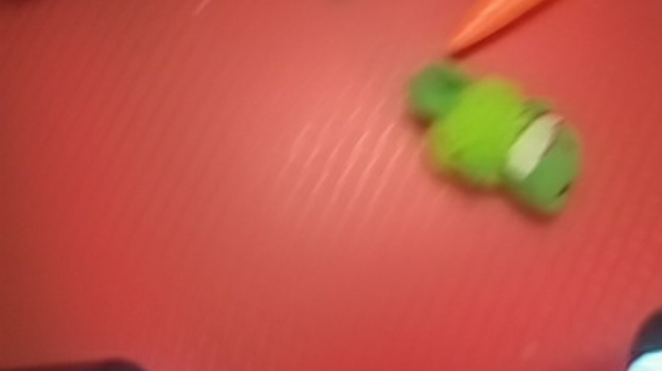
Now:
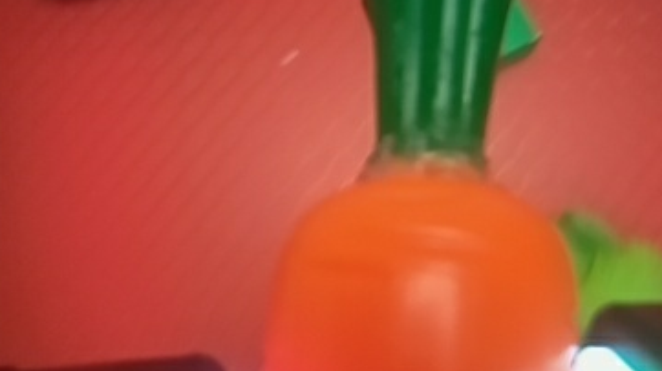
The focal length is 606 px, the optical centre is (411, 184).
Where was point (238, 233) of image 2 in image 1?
[197, 143]
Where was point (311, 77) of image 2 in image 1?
[230, 12]
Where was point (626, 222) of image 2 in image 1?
[499, 70]
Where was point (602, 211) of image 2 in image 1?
[479, 66]
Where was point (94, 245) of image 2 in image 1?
[85, 179]
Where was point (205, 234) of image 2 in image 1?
[171, 150]
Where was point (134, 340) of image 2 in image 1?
[131, 245]
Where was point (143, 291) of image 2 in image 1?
[131, 205]
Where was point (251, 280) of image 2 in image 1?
[214, 177]
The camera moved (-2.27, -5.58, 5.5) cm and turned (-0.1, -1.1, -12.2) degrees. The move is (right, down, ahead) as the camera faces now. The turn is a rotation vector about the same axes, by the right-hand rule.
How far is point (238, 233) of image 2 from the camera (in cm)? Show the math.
Same point in image 1: (197, 143)
Lens distortion: small
Corrected for the turn = (197, 143) rotated by (0.1, 1.1, 12.2) degrees = (223, 99)
Disparity in y = 99 − 233 = -134 px
Pixels from centre = 99 − 184 = -85 px
Depth = (focal length × move down − pixels from centre × move ahead) / disparity = (606 × (-5.58) − (-85) × 5.5) / (-134) = (-3381.48 − (-467.5)) / (-134) = -2913.98 / (-134) = 21.7 cm
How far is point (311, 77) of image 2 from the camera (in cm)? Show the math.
Same point in image 1: (230, 12)
Lens distortion: small
Corrected for the turn = (230, 12) rotated by (0.1, 1.1, 12.2) degrees = (283, -21)
Disparity in y = -21 − 77 = -98 px
Pixels from centre = -21 − 184 = -205 px
Depth = (focal length × move down − pixels from centre × move ahead) / disparity = (606 × (-5.58) − (-205) × 5.5) / (-98) = (-3381.48 − (-1127.5)) / (-98) = -2253.98 / (-98) = 23.0 cm
